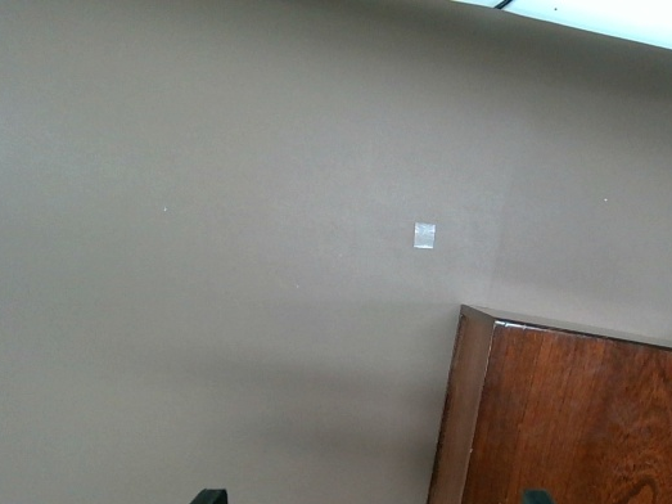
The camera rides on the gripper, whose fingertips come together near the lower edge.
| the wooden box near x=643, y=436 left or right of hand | right |
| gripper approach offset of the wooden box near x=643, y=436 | 10.1 in |
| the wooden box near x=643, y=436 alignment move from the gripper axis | right: 8.4 in, then down: 2.6 in |
